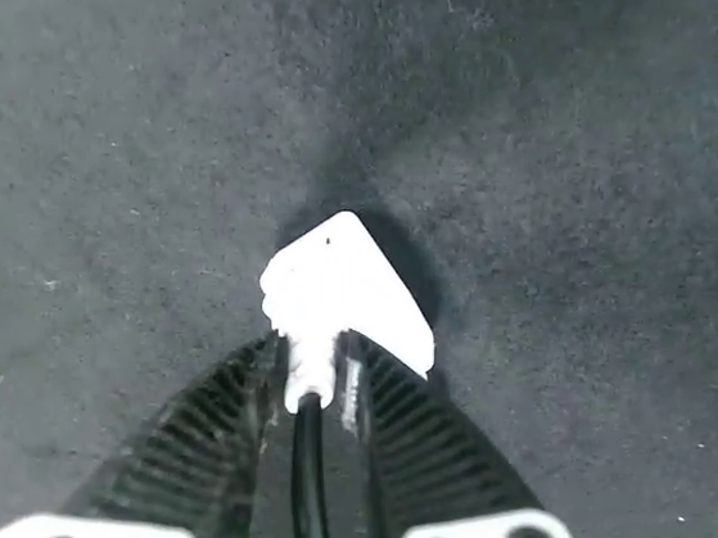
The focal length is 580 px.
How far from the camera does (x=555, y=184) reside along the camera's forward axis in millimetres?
159

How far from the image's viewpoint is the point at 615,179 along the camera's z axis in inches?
6.17

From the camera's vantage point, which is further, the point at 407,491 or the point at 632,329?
the point at 632,329

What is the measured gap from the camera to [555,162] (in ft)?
0.511

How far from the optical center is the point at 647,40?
14.1cm

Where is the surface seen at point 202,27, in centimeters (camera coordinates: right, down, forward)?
(-4.0, -6.1, 14.7)

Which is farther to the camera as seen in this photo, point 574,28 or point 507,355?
point 507,355

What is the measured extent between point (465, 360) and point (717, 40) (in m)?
0.108

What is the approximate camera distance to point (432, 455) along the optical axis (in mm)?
94

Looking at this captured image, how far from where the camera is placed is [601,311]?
0.574ft

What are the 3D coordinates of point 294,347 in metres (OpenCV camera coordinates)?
(-0.015, 0.018, 0.134)

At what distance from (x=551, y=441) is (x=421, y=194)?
99 millimetres

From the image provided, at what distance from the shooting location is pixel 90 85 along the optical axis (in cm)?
15.6

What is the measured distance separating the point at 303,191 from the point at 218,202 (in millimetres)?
25

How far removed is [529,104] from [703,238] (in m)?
0.062

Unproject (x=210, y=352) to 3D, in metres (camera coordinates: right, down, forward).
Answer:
(-0.050, 0.028, 0.193)

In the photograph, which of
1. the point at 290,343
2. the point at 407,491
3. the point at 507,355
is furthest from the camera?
the point at 507,355

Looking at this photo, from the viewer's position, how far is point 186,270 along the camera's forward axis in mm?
180

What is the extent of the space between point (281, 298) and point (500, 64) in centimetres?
7.9

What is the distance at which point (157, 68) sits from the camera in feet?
0.501

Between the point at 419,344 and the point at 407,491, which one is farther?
the point at 419,344

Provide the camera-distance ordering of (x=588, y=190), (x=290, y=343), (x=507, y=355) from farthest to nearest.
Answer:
(x=507, y=355)
(x=588, y=190)
(x=290, y=343)

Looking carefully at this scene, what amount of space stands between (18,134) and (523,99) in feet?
0.455
